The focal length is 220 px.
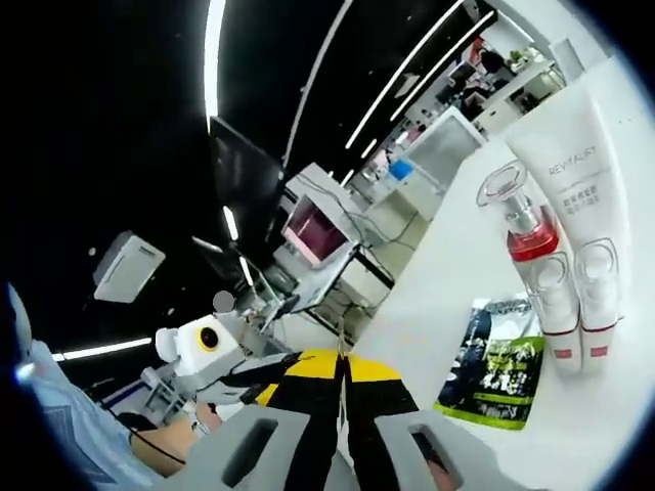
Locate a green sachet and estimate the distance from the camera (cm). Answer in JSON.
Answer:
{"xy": [493, 363], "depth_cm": 16.3}

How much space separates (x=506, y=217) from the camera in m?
0.10

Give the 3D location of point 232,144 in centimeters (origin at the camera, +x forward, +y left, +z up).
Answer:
(53.5, 33.2, 33.9)

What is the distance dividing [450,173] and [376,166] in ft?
12.75

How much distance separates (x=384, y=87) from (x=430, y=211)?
10.555 feet

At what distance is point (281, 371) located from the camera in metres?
0.18

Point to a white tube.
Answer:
(578, 194)

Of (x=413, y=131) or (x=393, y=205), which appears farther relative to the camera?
(x=413, y=131)

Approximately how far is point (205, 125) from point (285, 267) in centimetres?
391.4

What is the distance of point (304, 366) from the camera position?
87 millimetres

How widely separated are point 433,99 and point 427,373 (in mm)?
5173

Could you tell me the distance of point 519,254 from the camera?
98 millimetres

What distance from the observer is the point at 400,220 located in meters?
3.30

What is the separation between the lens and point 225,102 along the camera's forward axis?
165.7 centimetres

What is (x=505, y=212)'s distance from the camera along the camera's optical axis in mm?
97

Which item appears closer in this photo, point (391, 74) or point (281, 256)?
point (391, 74)

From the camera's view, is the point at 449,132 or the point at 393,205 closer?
the point at 449,132

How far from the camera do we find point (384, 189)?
3.04 m

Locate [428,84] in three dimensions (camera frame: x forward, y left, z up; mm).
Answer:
(3303, -1873, 3725)
